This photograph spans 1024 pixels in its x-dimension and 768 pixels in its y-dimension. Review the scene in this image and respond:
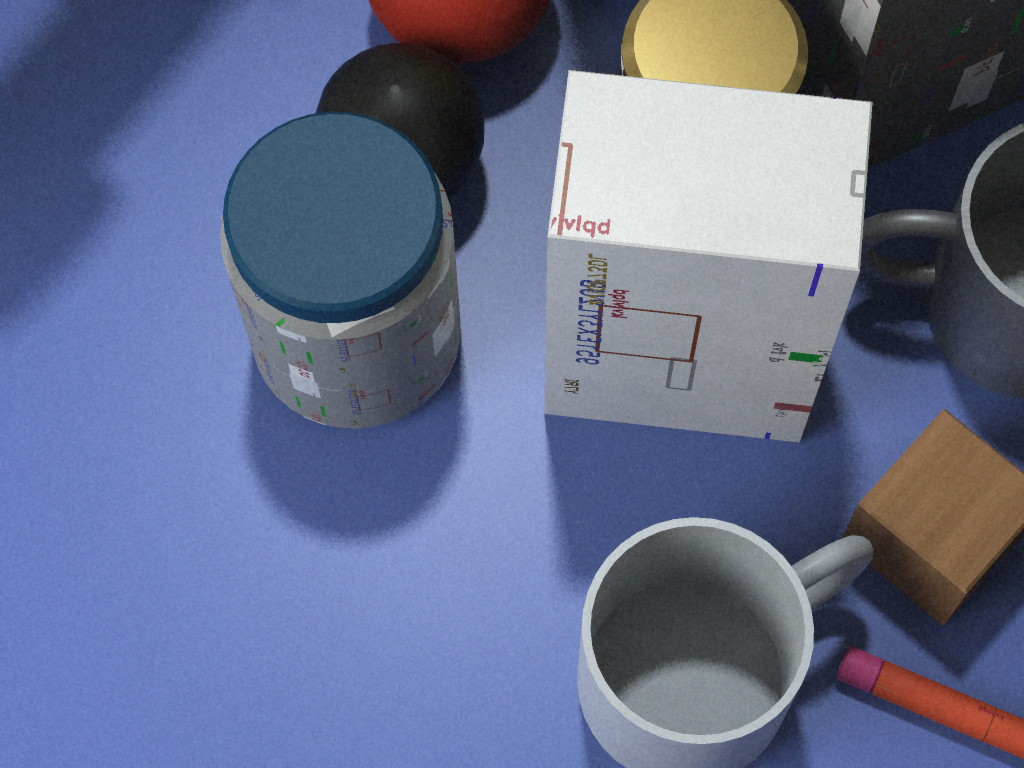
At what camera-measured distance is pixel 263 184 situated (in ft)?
2.55

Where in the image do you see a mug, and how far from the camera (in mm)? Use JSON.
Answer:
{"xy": [959, 273], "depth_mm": 830}

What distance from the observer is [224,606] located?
85.1 centimetres

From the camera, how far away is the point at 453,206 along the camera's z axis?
2.977 ft

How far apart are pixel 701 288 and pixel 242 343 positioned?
22.4cm

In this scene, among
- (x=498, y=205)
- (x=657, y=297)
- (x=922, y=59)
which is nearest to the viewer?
(x=657, y=297)

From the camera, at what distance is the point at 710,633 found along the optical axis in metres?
0.84

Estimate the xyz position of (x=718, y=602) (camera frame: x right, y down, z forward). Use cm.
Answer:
(7.8, 8.2, 84.6)

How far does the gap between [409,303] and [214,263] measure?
14.6 cm

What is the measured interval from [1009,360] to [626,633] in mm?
177

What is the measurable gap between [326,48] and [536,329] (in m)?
0.15

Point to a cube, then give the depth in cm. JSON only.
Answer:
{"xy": [942, 516], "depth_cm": 81.0}

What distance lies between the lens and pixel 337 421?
862 millimetres

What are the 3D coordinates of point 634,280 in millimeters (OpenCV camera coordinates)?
(40, -34, 741)

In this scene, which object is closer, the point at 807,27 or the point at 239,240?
the point at 239,240

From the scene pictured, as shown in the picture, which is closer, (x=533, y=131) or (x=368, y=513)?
(x=368, y=513)

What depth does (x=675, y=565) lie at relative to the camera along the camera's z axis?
82.6 centimetres

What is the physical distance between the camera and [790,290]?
0.73m

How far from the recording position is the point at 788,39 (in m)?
0.80
